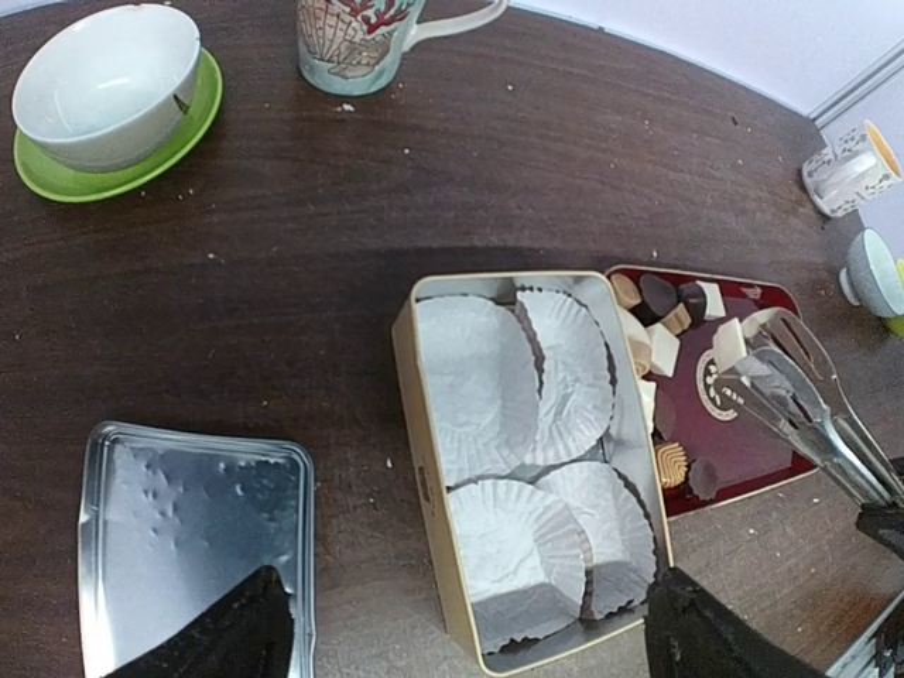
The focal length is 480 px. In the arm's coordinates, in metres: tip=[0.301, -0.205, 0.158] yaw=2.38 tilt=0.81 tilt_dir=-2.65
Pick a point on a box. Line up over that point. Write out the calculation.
Box: at (629, 448)
Where the gripper would land: (378, 548)
Gap right in the image ≈ 0.134 m
Gap up in the image ≈ 0.053 m
Image right, in the arm's axes = (cos(yaw), sin(yaw)) = (cos(2.38), sin(2.38)) = (-0.724, 0.690)
Image up, in the arm's axes = (-sin(yaw), cos(yaw)) = (-0.690, -0.724)
Move = gap right × image right + gap up × image up = 0.134 × (-0.724, 0.690) + 0.053 × (-0.690, -0.724) = (-0.134, 0.054) m
Target = tip + move = (0.301, -0.205) + (-0.134, 0.054) = (0.167, -0.151) m
Length of the move = √((-0.134)² + 0.054²) = 0.144 m
Lined up already (within 0.02 m)? 0.144 ≥ 0.02, so no
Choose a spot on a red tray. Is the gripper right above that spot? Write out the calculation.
Red tray: at (752, 462)
Where the gripper would land: (378, 548)
Gap right in the image ≈ 0.280 m
Gap up in the image ≈ 0.045 m
Image right, in the arm's axes = (cos(yaw), sin(yaw)) = (cos(2.38), sin(2.38)) = (-0.724, 0.690)
Image up, in the arm's axes = (-sin(yaw), cos(yaw)) = (-0.690, -0.724)
Move = gap right × image right + gap up × image up = 0.280 × (-0.724, 0.690) + 0.045 × (-0.690, -0.724) = (-0.234, 0.161) m
Target = tip + move = (0.301, -0.205) + (-0.234, 0.161) = (0.067, -0.044) m
Length of the move = √((-0.234)² + 0.161²) = 0.284 m
Lined up (within 0.02 m)? 0.284 ≥ 0.02, so no
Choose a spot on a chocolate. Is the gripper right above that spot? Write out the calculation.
Chocolate: at (692, 295)
Where the gripper would land: (378, 548)
Gap right in the image ≈ 0.205 m
Gap up in the image ≈ 0.161 m
Image right, in the arm's axes = (cos(yaw), sin(yaw)) = (cos(2.38), sin(2.38)) = (-0.724, 0.690)
Image up, in the arm's axes = (-sin(yaw), cos(yaw)) = (-0.690, -0.724)
Move = gap right × image right + gap up × image up = 0.205 × (-0.724, 0.690) + 0.161 × (-0.690, -0.724) = (-0.260, 0.025) m
Target = tip + move = (0.301, -0.205) + (-0.260, 0.025) = (0.041, -0.180) m
Length of the move = √((-0.260)² + 0.025²) = 0.261 m
Lined up (within 0.02 m)? 0.261 ≥ 0.02, so no
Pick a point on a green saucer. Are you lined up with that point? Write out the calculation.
Green saucer: at (92, 184)
Where the gripper would land: (378, 548)
Gap right in the image ≈ -0.194 m
Gap up in the image ≈ 0.184 m
Image right, in the arm's axes = (cos(yaw), sin(yaw)) = (cos(2.38), sin(2.38)) = (-0.724, 0.690)
Image up, in the arm's axes = (-sin(yaw), cos(yaw)) = (-0.690, -0.724)
Move = gap right × image right + gap up × image up = -0.194 × (-0.724, 0.690) + 0.184 × (-0.690, -0.724) = (0.013, -0.267) m
Target = tip + move = (0.301, -0.205) + (0.013, -0.267) = (0.314, -0.472) m
Length of the move = √(0.013² + (-0.267)²) = 0.267 m
Lined up (within 0.02 m)? 0.267 ≥ 0.02, so no
